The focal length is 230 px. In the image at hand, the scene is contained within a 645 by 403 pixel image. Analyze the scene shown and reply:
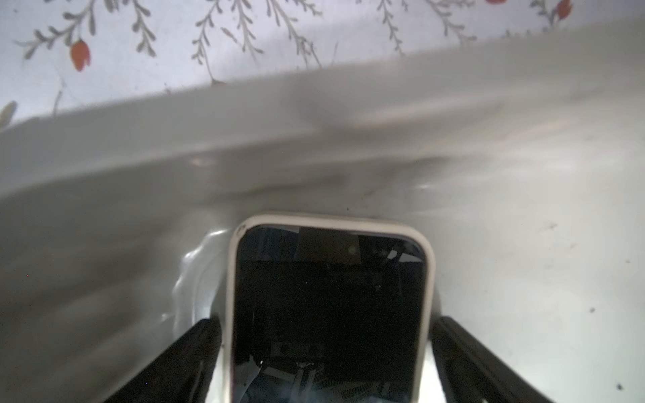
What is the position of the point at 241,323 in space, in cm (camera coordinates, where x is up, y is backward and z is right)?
(-4.5, -8.9, -3.2)

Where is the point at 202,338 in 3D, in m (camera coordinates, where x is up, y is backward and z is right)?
(-0.047, -0.083, -0.044)

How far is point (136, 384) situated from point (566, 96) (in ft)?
0.57

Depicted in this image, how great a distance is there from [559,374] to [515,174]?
0.272 feet

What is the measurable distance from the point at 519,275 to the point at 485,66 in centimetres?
8.0

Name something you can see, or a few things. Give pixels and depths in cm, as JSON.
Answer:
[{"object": "cream-cased phone", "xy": [328, 314], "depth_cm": 8.9}, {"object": "storage box", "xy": [244, 139], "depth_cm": 9.1}]

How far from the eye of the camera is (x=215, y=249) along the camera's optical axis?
0.308 ft

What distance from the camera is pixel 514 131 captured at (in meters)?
0.09

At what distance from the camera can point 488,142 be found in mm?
89

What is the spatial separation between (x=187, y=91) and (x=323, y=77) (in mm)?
54

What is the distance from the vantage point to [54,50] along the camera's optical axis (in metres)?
0.09

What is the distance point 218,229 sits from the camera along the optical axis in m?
0.09

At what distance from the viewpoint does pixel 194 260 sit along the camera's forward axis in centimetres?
9.4

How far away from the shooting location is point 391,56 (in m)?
0.09

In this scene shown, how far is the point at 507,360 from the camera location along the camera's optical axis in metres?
0.10
